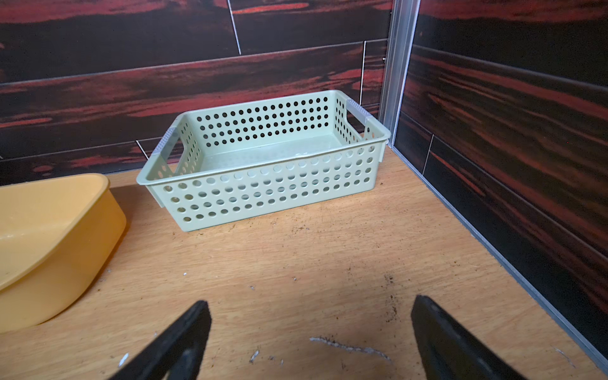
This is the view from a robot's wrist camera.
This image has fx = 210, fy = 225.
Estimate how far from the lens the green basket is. 27.8 centimetres
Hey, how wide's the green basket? 28.9 centimetres
